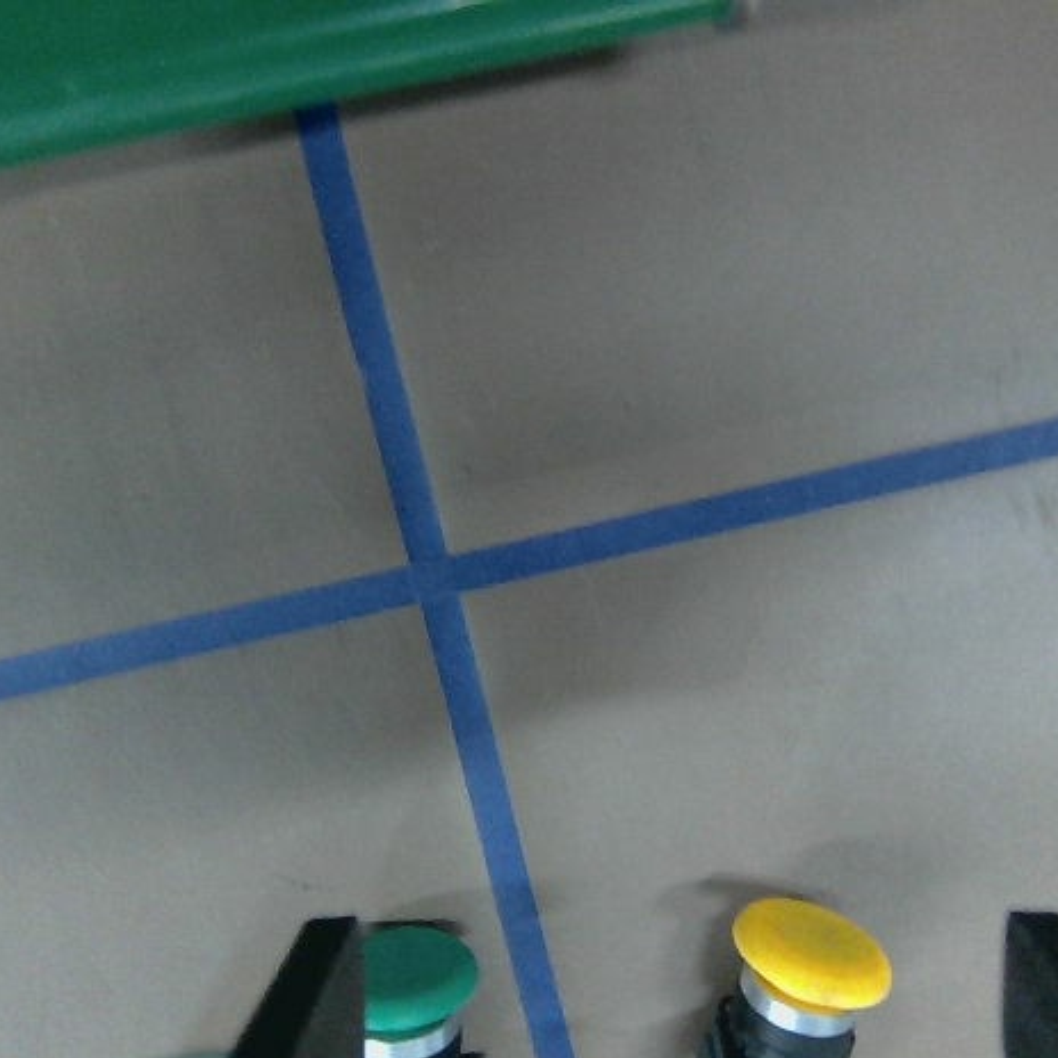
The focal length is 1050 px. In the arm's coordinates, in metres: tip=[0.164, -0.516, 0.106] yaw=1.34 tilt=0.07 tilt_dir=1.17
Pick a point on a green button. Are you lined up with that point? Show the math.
Green button: pixel (422, 974)
Spot straight below the gripper: (627, 728)
Offset right in the picture ≈ -0.052 m
Offset up in the picture ≈ -0.054 m
Picture right, in the arm's axes = (cos(yaw), sin(yaw)) = (cos(1.34), sin(1.34)) = (0.229, 0.973)
Picture up, in the arm's axes = (-sin(yaw), cos(yaw)) = (-0.973, 0.229)
Move = offset right × picture right + offset up × picture up = -0.052 × (0.229, 0.973) + (-0.054) × (-0.973, 0.229) = (0.041, -0.063) m
Target = tip + move = (0.164, -0.516) + (0.041, -0.063) = (0.205, -0.579) m
Distance to move = √(0.041² + (-0.063)²) = 0.075 m
Lined up (within 0.02 m)? 0.075 ≥ 0.02, so no
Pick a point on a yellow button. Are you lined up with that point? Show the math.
Yellow button: pixel (808, 951)
Spot straight below the gripper: (627, 728)
Offset right in the picture ≈ 0.042 m
Offset up in the picture ≈ -0.053 m
Picture right, in the arm's axes = (cos(yaw), sin(yaw)) = (cos(1.34), sin(1.34)) = (0.229, 0.973)
Picture up, in the arm's axes = (-sin(yaw), cos(yaw)) = (-0.973, 0.229)
Move = offset right × picture right + offset up × picture up = 0.042 × (0.229, 0.973) + (-0.053) × (-0.973, 0.229) = (0.061, 0.029) m
Target = tip + move = (0.164, -0.516) + (0.061, 0.029) = (0.225, -0.487) m
Distance to move = √(0.061² + 0.029²) = 0.068 m
Lined up (within 0.02 m)? 0.068 ≥ 0.02, so no
